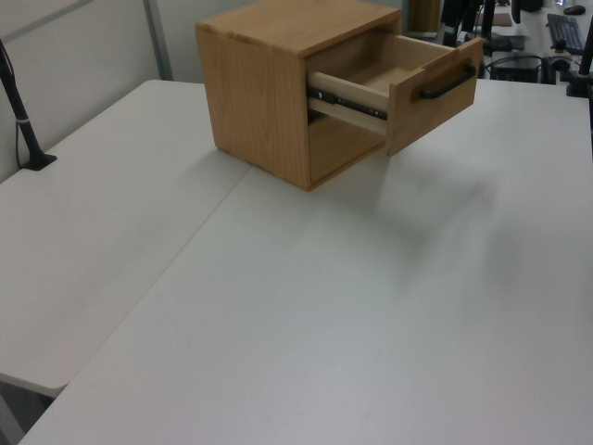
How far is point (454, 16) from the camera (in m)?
0.941
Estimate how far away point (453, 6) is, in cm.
93.6
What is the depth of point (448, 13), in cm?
96.9
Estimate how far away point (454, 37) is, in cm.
98.4
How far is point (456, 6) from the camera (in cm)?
93.3
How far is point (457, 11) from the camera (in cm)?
93.9
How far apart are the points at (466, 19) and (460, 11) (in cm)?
9.7
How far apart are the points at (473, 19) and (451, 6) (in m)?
0.126
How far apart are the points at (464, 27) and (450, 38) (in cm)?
10.1
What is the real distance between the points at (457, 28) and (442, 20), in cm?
3.5
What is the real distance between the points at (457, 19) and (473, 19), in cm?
10.1
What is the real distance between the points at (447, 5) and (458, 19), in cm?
3.5
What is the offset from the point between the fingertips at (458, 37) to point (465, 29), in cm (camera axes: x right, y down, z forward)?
2.2, -2.5, 2.9
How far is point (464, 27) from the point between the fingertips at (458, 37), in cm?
4.4
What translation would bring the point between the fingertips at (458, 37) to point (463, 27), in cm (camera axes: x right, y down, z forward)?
1.9, -2.8, 2.9
